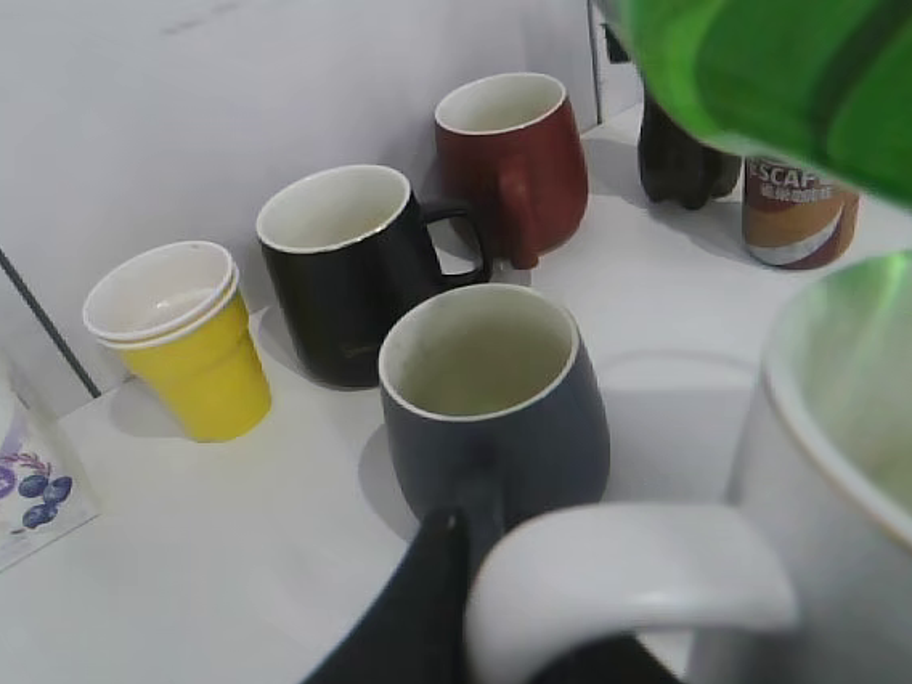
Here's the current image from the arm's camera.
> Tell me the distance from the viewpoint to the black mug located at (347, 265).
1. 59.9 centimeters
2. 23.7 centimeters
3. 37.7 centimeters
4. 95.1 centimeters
3.
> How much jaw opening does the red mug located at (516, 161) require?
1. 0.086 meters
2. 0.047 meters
1.
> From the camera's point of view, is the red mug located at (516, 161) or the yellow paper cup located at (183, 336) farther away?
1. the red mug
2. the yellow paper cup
1.
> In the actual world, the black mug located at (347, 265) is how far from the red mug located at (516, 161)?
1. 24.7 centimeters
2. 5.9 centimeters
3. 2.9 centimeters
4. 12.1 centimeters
4.
